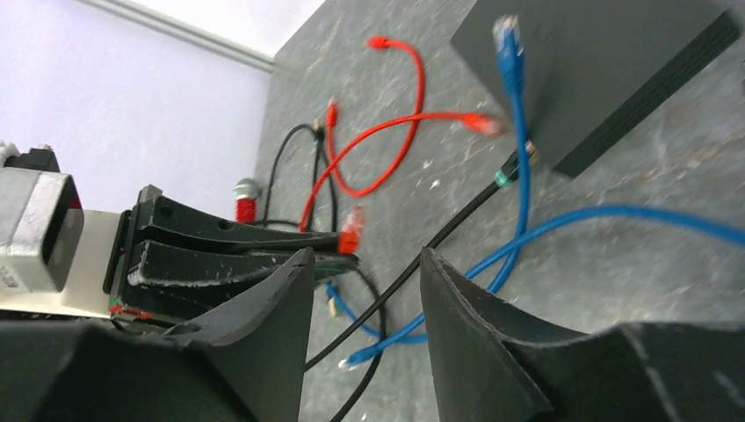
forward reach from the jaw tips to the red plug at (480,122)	16.7 centimetres
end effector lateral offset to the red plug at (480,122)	8.9 centimetres to the right
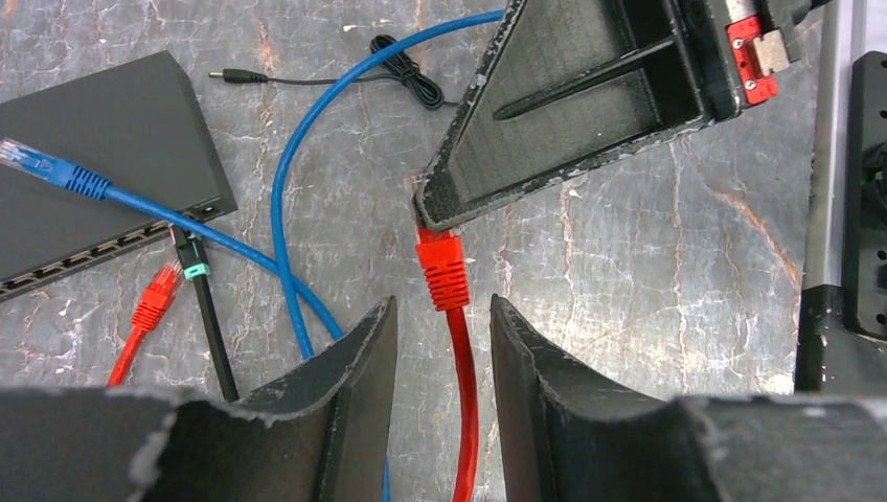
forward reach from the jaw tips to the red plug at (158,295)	5.9 centimetres
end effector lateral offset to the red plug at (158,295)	15.8 centimetres to the left
